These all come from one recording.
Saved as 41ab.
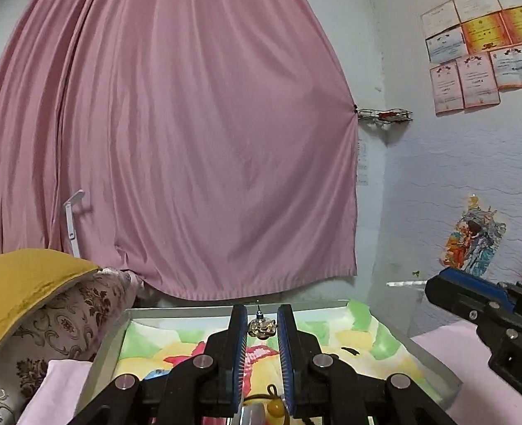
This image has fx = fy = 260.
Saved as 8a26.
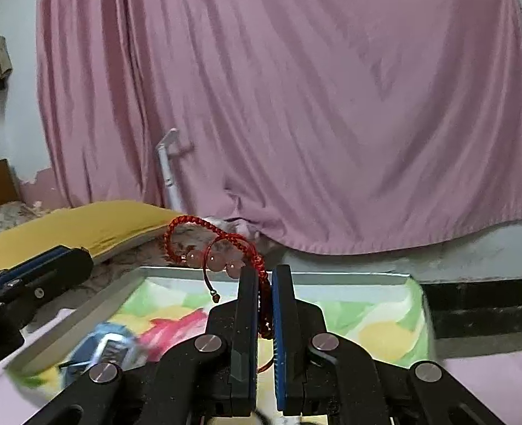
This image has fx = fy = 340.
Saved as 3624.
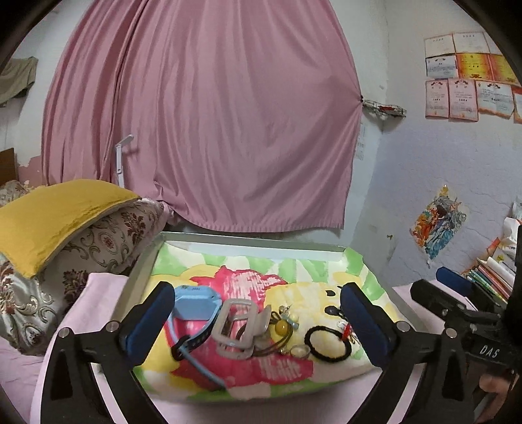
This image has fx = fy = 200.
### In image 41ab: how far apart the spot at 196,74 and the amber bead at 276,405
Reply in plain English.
Approximately 1330 mm.

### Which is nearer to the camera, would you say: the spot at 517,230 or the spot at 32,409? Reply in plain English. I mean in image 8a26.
the spot at 32,409

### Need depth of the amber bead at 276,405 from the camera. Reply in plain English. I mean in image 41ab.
That's 174 mm.

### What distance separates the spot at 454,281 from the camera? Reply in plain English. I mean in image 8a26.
About 1222 mm from the camera.

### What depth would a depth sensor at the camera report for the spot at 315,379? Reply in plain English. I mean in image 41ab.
66 mm from the camera.

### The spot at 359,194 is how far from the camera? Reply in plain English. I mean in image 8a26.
It's roughly 1247 mm from the lens.

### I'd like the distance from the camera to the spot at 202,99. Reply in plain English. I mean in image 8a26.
Looks like 1346 mm.

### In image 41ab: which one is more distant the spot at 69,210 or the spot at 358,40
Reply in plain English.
The spot at 358,40 is the farther one.

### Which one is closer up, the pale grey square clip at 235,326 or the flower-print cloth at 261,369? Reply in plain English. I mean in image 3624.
That's the flower-print cloth.

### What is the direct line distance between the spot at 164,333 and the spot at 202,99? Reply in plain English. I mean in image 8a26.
The distance is about 1186 mm.

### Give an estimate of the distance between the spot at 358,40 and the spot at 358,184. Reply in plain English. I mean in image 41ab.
It comes to 984 mm.

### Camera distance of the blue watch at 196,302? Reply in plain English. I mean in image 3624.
It's 175 mm away.

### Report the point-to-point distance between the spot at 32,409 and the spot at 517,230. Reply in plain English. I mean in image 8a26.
I get 1470 mm.

